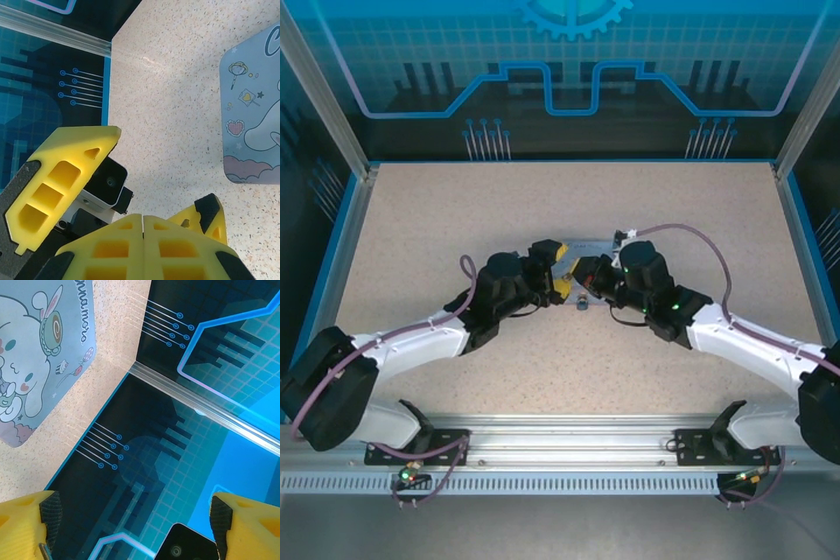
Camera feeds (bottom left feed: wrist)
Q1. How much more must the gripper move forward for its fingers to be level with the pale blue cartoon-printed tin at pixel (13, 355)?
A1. 2.9 in.

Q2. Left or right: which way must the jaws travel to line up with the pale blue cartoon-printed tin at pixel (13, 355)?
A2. Pretty sure it's left.

